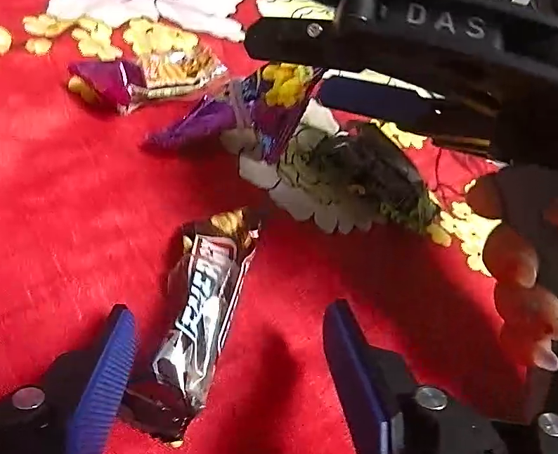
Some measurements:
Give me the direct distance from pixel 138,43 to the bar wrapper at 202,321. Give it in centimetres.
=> 17.2 centimetres
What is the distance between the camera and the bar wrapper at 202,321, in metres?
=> 0.115 metres
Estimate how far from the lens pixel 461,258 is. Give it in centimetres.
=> 22.6 centimetres
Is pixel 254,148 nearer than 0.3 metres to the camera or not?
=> yes
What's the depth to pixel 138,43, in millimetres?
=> 216 millimetres
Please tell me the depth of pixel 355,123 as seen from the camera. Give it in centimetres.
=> 23.3 centimetres
